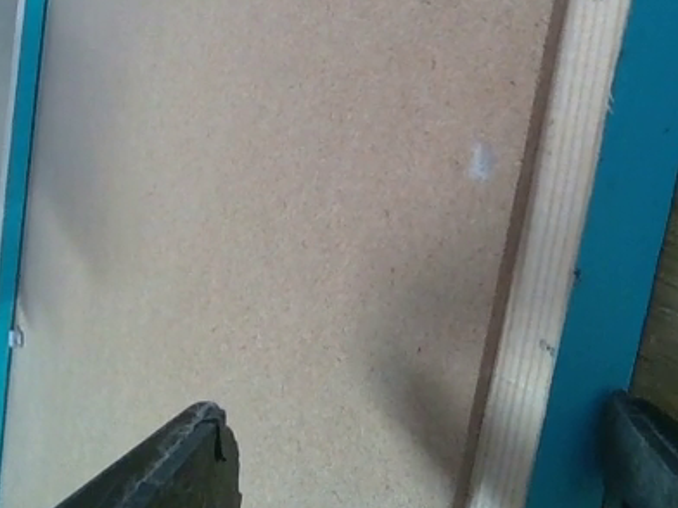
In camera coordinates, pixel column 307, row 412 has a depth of 15 centimetres.
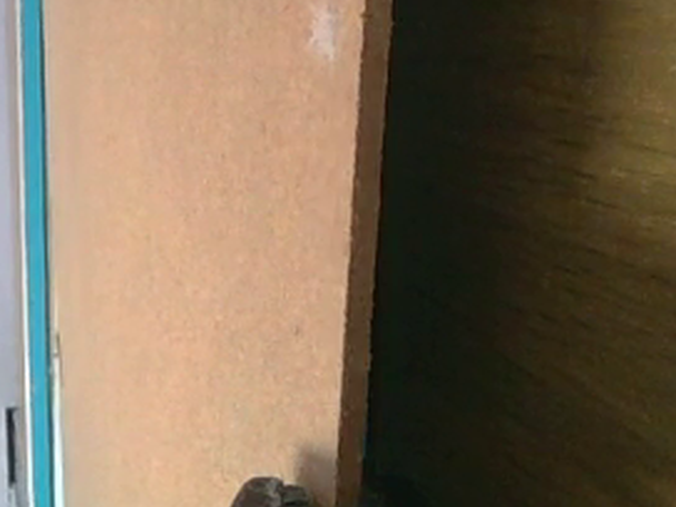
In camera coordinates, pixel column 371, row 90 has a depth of 9 centimetres.
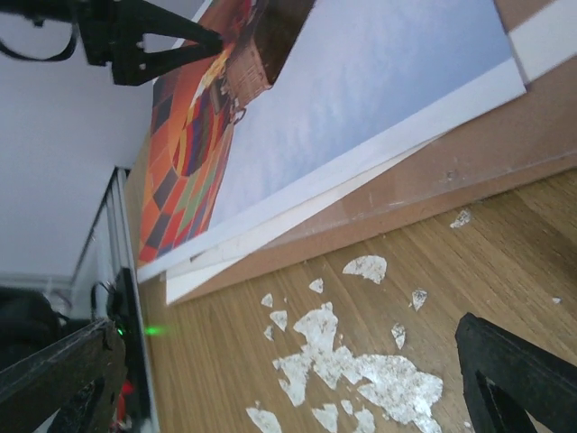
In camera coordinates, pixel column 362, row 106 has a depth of 19 centimetres.
